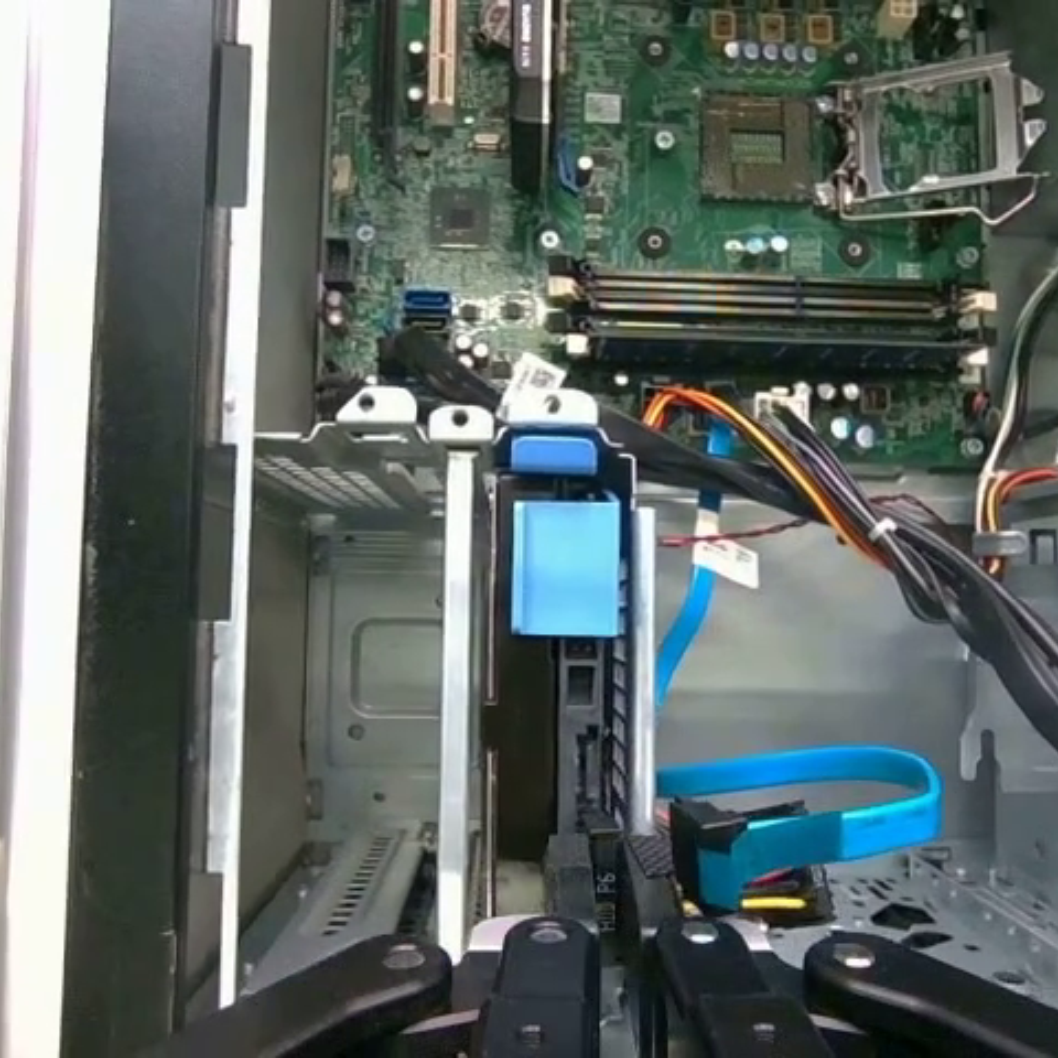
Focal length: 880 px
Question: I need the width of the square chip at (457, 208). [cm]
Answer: 2.1 cm

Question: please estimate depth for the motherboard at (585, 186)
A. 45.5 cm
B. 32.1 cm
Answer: B

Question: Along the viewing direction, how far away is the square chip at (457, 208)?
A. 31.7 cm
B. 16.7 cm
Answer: A

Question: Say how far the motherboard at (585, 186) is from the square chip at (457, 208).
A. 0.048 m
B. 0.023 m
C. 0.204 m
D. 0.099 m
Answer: A

